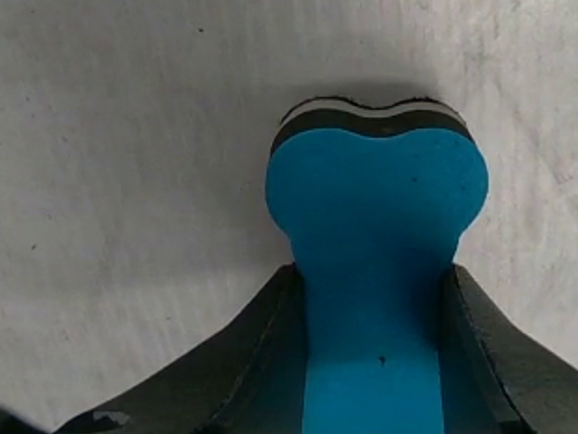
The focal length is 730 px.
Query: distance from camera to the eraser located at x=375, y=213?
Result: 0.124 metres
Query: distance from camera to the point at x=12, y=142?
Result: 0.148 metres
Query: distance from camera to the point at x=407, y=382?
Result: 0.139 metres
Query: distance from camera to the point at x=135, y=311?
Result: 0.165 metres
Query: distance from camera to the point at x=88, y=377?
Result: 0.172 metres
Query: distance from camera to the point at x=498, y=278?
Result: 0.165 metres
